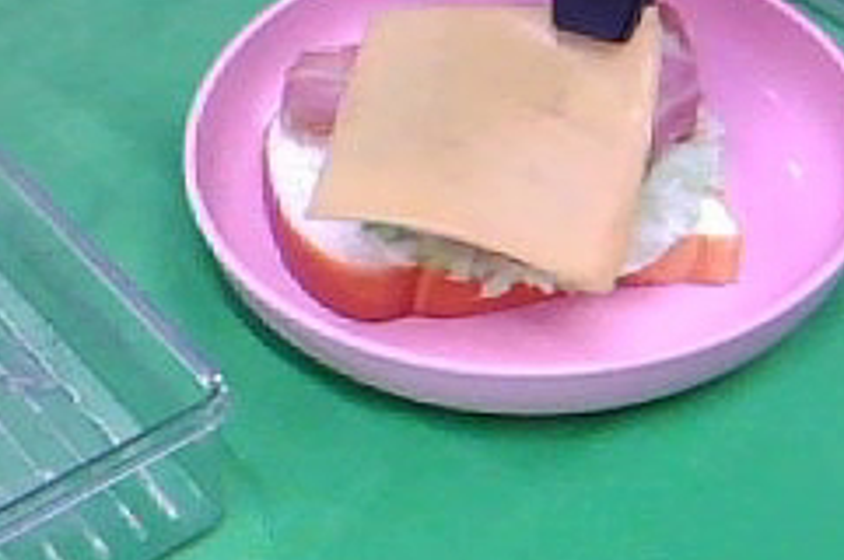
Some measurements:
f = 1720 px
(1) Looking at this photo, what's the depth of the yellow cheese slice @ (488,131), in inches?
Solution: 19.4 inches
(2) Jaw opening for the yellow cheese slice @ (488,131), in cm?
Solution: 9.3 centimetres
